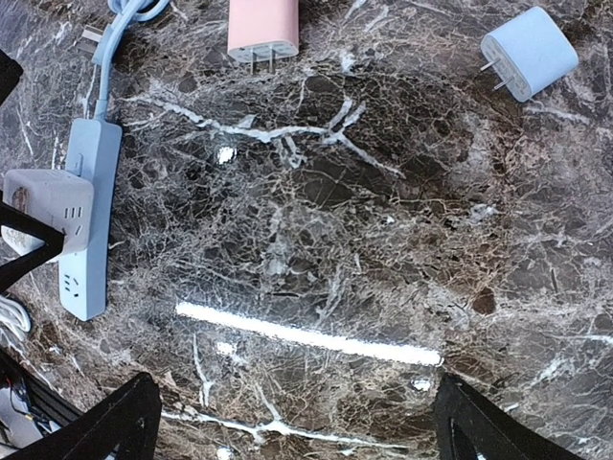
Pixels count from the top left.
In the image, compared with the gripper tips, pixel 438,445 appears lower.
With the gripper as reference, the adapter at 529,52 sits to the right.
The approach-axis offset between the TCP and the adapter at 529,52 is 9.3 centimeters.
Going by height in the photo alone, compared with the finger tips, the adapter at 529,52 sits higher.
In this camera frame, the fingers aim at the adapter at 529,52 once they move up.
